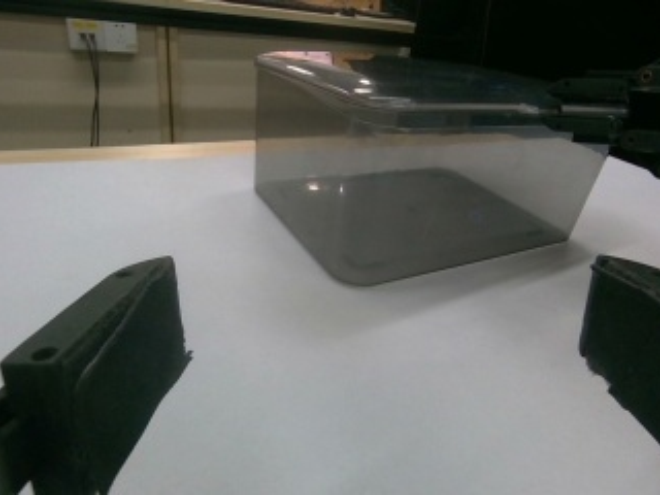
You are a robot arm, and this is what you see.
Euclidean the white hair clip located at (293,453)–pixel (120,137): no white hair clip in view
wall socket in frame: Y
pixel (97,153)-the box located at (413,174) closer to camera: the box located at (413,174)
